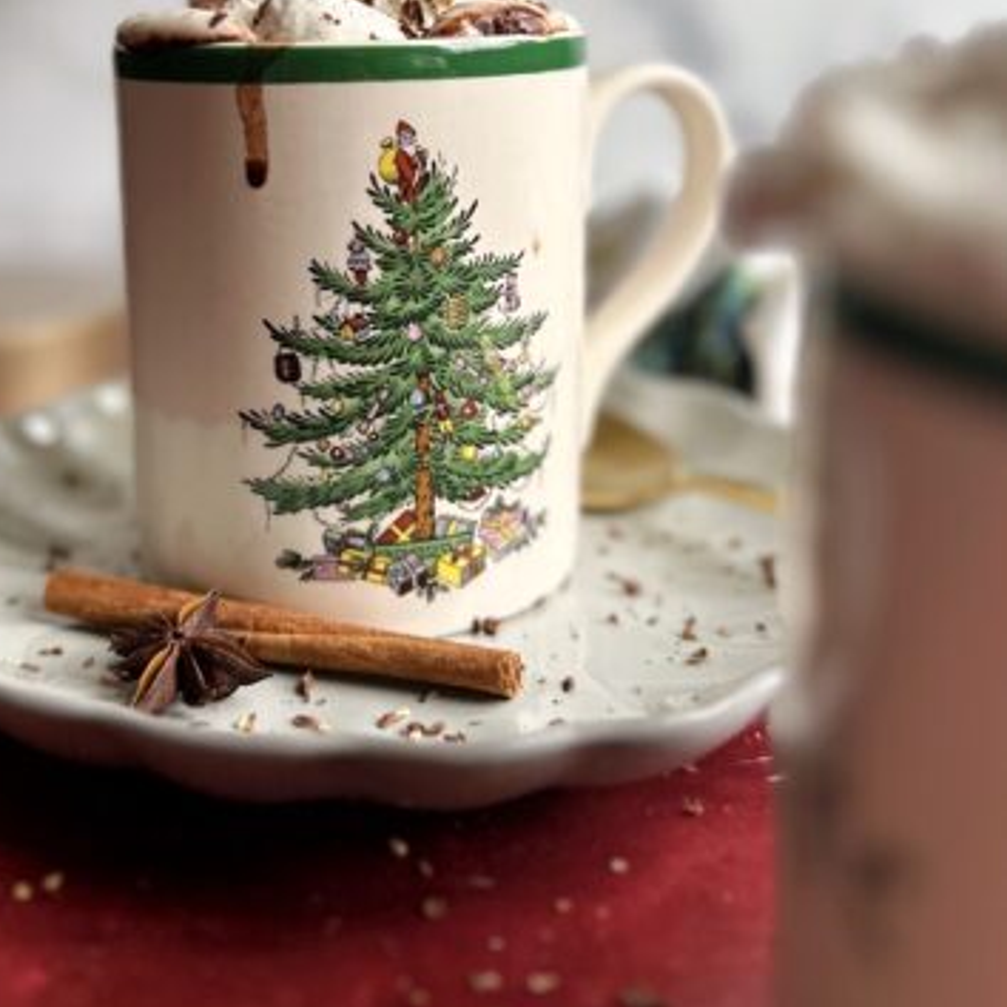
Side to side, the width of the white ceramic mug located at x=379, y=317 is about 8.1 centimeters.
The physical length of the star anise pod located at x=180, y=658 comes to roughly 2.4 centimeters.
The object referred to as the cinnamon stick located at x=288, y=632 is roughly 7.7 centimeters long.
The distance from the white ceramic mug located at x=379, y=317 to the star anise pod located at x=180, y=658 is 6.3 centimeters.
